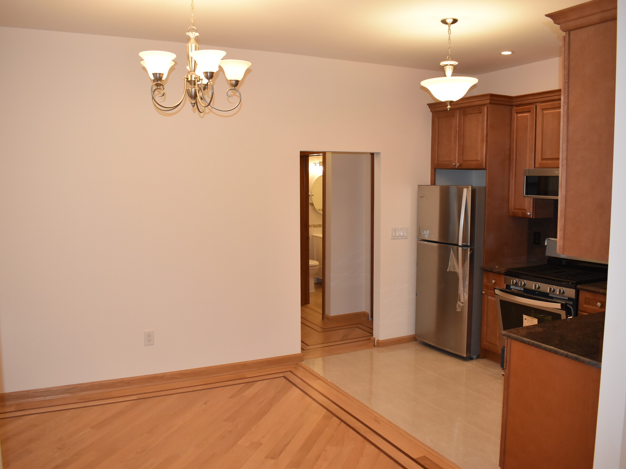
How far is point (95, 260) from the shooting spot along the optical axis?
394cm

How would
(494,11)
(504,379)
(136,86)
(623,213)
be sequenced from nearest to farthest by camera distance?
(623,213) < (504,379) < (494,11) < (136,86)

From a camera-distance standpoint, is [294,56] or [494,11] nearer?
[494,11]

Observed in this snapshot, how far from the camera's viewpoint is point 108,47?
152 inches

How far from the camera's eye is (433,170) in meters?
5.15

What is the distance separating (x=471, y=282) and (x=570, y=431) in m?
2.40

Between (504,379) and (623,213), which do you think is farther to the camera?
(504,379)

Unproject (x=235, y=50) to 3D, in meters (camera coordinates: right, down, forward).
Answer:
(-0.64, -1.54, 4.22)

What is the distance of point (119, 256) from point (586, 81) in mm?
3378

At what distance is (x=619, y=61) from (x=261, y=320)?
338cm

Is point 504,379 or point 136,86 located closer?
point 504,379

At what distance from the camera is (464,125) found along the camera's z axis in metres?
4.74

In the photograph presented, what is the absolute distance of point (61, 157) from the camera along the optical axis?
379 centimetres

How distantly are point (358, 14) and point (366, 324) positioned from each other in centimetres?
360

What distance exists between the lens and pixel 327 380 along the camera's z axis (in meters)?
4.19

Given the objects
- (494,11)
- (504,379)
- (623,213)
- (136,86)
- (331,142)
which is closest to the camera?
(623,213)

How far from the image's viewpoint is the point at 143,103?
3975 millimetres

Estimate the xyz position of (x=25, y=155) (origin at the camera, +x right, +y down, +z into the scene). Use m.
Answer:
(-2.08, -0.57, 3.71)

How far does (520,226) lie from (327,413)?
263 cm

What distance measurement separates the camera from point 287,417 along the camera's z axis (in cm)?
355

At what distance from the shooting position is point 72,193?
384cm

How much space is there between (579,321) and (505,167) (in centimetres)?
219

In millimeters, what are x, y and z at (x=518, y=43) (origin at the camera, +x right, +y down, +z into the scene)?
(1624, -1514, 3945)
